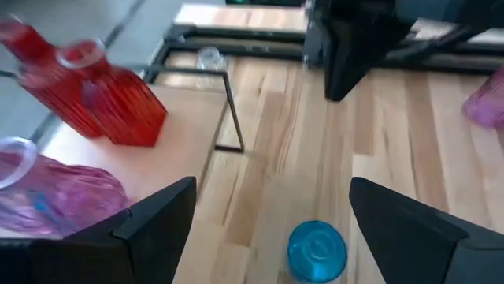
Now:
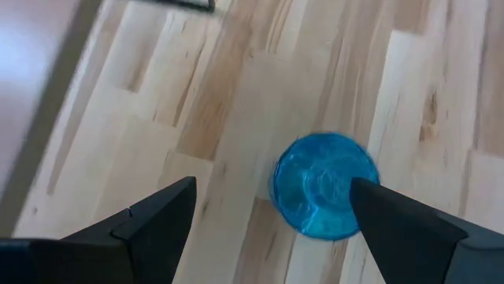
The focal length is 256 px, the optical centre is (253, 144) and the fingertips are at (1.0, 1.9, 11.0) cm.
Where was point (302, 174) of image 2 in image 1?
[302, 244]
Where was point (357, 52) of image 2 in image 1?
[334, 169]
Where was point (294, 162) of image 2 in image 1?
[298, 237]
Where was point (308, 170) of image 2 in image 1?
[305, 241]
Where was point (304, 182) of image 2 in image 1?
[304, 250]
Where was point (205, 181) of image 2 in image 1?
[245, 260]
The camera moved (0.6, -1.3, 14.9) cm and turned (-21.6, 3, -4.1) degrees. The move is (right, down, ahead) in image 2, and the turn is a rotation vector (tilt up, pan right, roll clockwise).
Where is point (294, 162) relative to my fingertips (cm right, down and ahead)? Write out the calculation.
Match in image 1: (298, 237)
Lens distortion: small, but the shift is too small to rely on once the turn is undone
Depth ≈ 13.9 cm
Right of the camera = (x − centre x) × depth ÷ focal length = (294 − 253) × 13.9 ÷ 256 = 2.2 cm
Down from the camera = (y − centre y) × depth ÷ focal length = (162 − 144) × 13.9 ÷ 256 = 1.0 cm
From the fingertips = (right, down, depth) − fingertips = (2.2, 1.0, 13.9) − (1.0, 1.9, 11.0) = (1.2, -0.9, 2.9) cm
Between the fingers? no
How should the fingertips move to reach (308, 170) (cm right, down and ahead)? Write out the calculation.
Match in image 1: (305, 241)
Lens distortion: small, but the shift is too small to rely on once the turn is undone
Depth ≈ 13.5 cm
Right of the camera = (x − centre x) × depth ÷ focal length = (308 − 253) × 13.5 ÷ 256 = 2.9 cm
Down from the camera = (y − centre y) × depth ÷ focal length = (170 − 144) × 13.5 ÷ 256 = 1.4 cm
From the fingertips = (right, down, depth) − fingertips = (2.9, 1.4, 13.5) − (1.0, 1.9, 11.0) = (1.9, -0.5, 2.5) cm
Between the fingers? no
